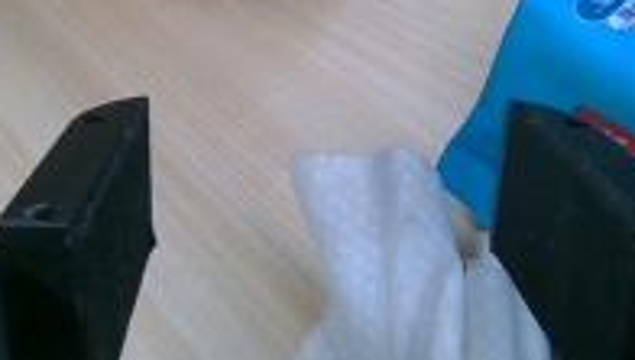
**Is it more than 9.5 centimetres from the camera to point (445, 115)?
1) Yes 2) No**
1

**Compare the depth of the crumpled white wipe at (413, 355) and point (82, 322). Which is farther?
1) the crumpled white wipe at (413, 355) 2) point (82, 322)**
1

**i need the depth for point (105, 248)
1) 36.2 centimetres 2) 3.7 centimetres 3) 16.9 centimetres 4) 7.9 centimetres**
4

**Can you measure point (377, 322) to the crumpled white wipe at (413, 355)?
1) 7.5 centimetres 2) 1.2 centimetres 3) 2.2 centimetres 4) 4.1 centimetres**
2

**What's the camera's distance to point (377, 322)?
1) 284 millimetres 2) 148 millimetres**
2

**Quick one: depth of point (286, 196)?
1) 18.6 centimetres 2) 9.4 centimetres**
1

